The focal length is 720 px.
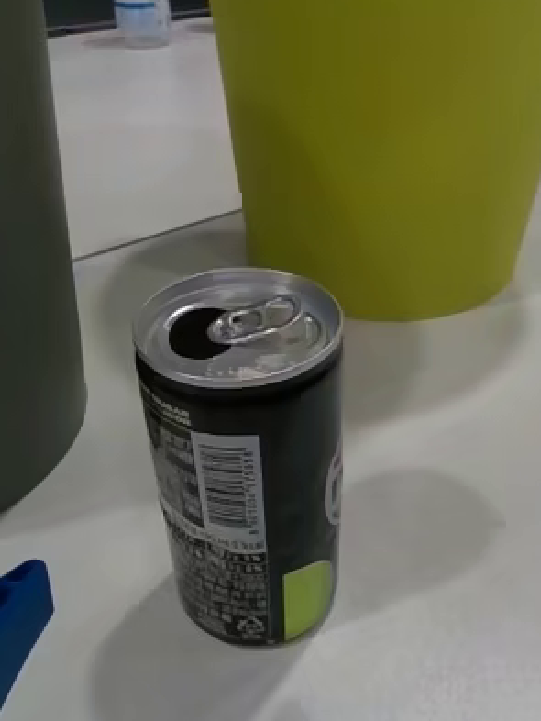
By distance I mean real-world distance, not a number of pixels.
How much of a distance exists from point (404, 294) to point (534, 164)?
0.089 meters

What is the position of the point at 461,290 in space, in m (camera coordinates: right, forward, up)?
(0.098, 0.364, 0.036)

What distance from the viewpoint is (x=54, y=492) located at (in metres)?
0.279

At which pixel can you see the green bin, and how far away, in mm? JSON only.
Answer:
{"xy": [406, 22], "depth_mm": 276}

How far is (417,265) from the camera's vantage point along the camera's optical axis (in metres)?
0.348

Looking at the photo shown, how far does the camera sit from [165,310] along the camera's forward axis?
188 mm

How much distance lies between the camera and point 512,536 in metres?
0.250

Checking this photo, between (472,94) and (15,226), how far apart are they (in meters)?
0.189

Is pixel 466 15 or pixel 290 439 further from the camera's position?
pixel 466 15

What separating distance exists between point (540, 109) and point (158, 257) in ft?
0.748

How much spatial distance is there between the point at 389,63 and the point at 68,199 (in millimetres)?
289

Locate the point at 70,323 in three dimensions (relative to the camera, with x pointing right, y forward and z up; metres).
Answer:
(-0.077, 0.286, 0.014)

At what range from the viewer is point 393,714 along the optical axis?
20.0 centimetres

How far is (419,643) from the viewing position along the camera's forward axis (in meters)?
0.218

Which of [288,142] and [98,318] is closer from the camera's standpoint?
[288,142]

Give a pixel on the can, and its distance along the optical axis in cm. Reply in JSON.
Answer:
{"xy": [241, 477], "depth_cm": 17.6}

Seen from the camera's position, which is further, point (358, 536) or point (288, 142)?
point (288, 142)

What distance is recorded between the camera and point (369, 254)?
0.347m

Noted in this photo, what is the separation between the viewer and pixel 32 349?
256 mm
